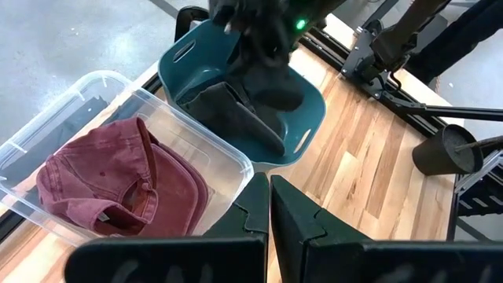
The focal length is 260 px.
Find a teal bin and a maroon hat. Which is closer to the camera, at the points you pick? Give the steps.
Teal bin: at (192, 62), depth ~ 49.5 cm
Maroon hat: at (119, 185), depth ~ 37.2 cm
Depths: 37.2 < 49.5
Closer: maroon hat
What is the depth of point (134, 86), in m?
0.339
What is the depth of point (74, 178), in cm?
30.7
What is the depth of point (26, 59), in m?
1.262
